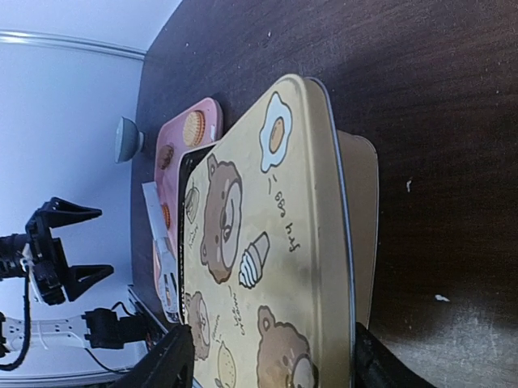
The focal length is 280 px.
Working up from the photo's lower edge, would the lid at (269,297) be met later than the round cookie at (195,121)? no
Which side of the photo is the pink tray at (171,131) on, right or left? left
